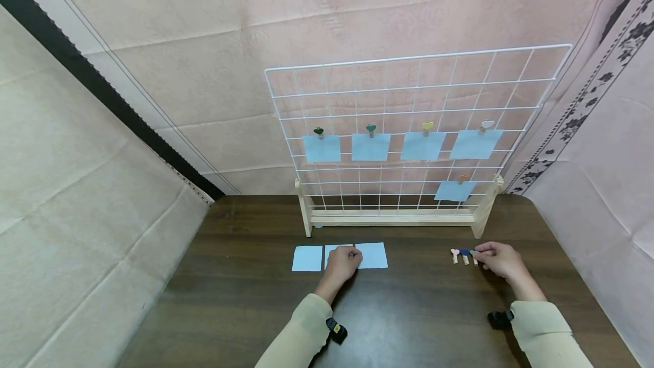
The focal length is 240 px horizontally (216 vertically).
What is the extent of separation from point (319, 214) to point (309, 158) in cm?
23.7

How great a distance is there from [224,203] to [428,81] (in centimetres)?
73.7

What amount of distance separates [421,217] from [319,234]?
11.47 inches

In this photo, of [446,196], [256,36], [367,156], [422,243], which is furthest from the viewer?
[422,243]

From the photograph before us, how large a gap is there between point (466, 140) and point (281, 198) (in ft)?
1.97

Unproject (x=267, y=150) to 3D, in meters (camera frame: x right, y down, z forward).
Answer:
(-0.163, -0.100, 0.646)

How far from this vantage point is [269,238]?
714 mm

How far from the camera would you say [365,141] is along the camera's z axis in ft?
1.60

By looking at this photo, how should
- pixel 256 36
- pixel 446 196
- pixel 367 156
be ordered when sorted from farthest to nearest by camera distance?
pixel 446 196 → pixel 367 156 → pixel 256 36

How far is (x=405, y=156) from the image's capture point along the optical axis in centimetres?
50.6

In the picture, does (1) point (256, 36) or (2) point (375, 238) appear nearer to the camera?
(1) point (256, 36)

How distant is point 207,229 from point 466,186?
745mm

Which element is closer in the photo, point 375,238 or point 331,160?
point 331,160

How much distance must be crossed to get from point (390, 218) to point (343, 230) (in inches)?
5.41

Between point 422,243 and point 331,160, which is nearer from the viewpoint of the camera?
point 331,160

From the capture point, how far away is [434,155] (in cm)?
49.9

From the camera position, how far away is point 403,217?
2.215ft

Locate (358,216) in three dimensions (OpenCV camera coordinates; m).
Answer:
(0.086, 0.103, 0.692)

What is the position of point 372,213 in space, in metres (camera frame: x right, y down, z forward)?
(0.123, 0.092, 0.685)

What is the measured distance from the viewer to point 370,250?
0.65 meters

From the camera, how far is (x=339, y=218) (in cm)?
70.4

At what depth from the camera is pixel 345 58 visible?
1.443 ft

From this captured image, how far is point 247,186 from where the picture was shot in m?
0.81
